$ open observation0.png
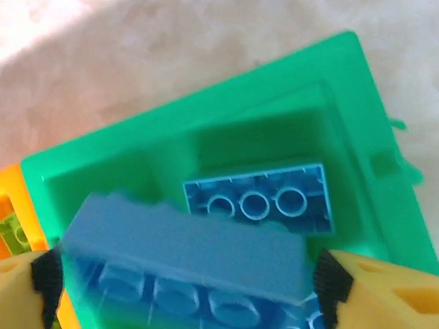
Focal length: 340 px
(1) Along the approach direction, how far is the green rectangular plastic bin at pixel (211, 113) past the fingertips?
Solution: roughly 2.4 cm
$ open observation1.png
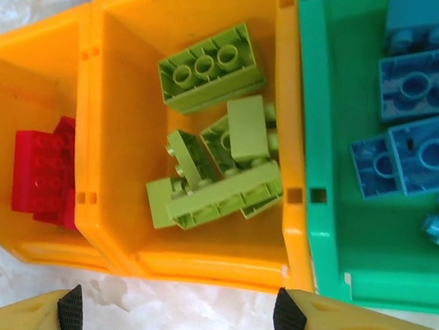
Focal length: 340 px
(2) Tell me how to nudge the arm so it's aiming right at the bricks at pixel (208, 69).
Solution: right by 2.2 cm, up by 4.0 cm
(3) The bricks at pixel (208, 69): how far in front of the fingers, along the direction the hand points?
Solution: roughly 16.4 cm
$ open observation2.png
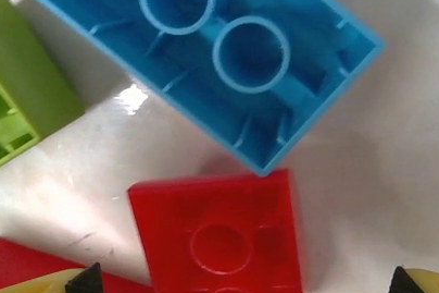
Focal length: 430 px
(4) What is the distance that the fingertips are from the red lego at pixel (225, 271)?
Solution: roughly 0.8 cm
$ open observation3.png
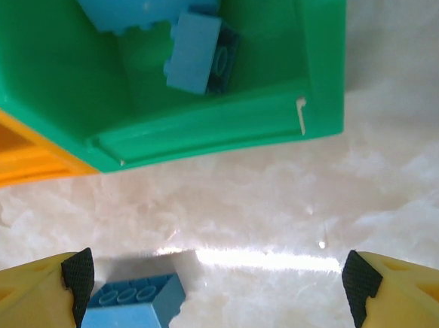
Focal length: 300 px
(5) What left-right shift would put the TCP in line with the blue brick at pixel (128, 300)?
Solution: left by 5.5 cm
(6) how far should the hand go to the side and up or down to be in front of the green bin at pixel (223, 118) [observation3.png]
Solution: right by 0.3 cm, up by 3.4 cm
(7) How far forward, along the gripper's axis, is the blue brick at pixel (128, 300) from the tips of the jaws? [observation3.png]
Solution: roughly 5.9 cm
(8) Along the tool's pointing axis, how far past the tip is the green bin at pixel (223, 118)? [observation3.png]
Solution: roughly 4.5 cm
